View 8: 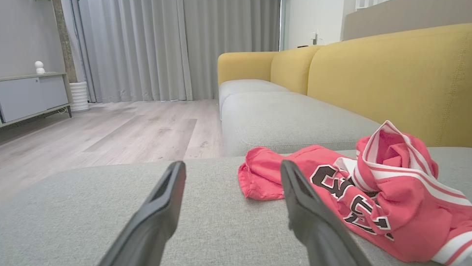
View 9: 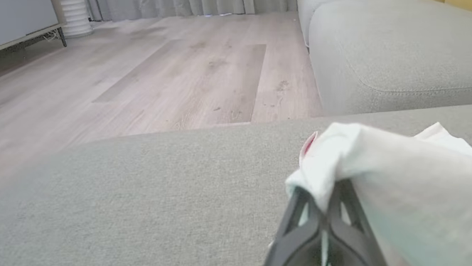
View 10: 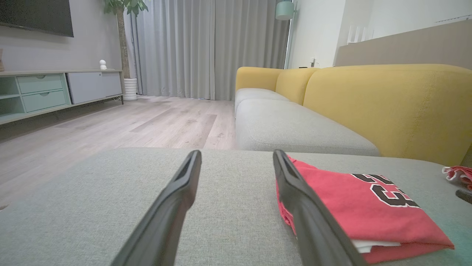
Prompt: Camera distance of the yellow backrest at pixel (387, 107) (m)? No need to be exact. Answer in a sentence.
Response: From the lens, the yellow backrest at pixel (387, 107) is about 0.7 meters away.

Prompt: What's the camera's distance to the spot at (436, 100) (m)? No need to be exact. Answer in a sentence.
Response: The distance from the camera to the spot at (436, 100) is 0.6 meters.

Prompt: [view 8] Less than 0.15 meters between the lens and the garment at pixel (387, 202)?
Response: No

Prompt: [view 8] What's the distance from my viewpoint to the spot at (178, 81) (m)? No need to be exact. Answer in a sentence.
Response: Seen from the camera, the spot at (178, 81) lies at a depth of 3.7 meters.

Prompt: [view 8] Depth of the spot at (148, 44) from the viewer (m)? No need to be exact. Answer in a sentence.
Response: The distance from the camera to the spot at (148, 44) is 3.6 meters.

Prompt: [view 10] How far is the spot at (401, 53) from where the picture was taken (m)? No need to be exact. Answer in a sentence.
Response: The estimated depth of the spot at (401, 53) from the camera is 1.0 meters.

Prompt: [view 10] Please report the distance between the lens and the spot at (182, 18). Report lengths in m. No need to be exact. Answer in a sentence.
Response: Relative to the camera, the spot at (182, 18) sits at a depth of 3.3 meters.

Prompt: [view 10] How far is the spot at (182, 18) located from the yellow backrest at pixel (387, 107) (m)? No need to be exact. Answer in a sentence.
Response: The distance from the spot at (182, 18) to the yellow backrest at pixel (387, 107) is 3.7 meters.

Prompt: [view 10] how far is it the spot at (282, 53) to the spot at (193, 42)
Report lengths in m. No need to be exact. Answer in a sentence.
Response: The distance separating the spot at (282, 53) and the spot at (193, 42) is roughly 1.7 meters.

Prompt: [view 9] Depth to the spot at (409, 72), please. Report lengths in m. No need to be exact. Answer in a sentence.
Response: Looking through the camera, the spot at (409, 72) is about 0.6 meters away.

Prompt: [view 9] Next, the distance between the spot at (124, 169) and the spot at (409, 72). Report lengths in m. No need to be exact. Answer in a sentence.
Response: As the crow flies, the spot at (124, 169) to the spot at (409, 72) is 0.5 meters.

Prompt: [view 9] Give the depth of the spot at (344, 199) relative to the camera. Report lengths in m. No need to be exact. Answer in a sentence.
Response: Judging by eye, the spot at (344, 199) is 0.1 meters from the camera.

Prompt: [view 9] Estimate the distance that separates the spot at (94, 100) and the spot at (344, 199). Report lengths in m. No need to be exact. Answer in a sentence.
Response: As the crow flies, the spot at (94, 100) to the spot at (344, 199) is 1.8 meters.

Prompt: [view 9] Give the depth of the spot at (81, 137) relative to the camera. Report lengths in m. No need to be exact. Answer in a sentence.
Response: Measured from the camera, the spot at (81, 137) is 1.4 meters away.

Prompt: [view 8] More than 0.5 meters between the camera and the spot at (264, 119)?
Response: Yes

